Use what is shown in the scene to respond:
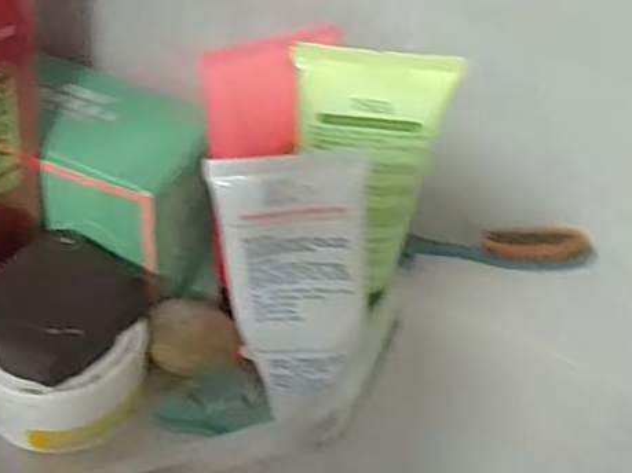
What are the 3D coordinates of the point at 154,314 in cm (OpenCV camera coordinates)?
(-7.1, 3.4, 34.3)

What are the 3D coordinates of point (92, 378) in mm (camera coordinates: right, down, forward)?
(-86, 55, 297)

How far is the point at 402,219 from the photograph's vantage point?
1.056ft

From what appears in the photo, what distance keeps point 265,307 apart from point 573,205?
0.441 feet

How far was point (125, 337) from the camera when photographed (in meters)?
0.311

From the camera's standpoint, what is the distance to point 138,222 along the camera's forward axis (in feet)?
1.076

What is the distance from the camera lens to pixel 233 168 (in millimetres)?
252

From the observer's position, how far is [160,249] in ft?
1.114

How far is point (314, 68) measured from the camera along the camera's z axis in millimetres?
279

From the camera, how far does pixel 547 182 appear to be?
0.322 meters

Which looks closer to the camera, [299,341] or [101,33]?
[299,341]

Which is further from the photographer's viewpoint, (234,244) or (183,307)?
(183,307)

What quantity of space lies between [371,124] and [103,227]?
0.418ft

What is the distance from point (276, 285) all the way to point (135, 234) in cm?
7.9

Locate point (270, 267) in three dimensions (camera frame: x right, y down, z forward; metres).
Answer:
(-0.016, 0.011, 0.280)

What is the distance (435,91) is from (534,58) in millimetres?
44

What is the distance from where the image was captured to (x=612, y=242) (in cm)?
32.7

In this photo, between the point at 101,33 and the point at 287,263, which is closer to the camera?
the point at 287,263

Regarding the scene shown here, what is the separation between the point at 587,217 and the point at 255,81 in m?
0.147

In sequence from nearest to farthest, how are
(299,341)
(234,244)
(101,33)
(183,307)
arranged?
(234,244) → (299,341) → (183,307) → (101,33)

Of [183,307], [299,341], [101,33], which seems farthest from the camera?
[101,33]

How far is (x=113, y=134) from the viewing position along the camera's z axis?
0.345 m

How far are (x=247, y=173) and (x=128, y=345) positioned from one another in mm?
101
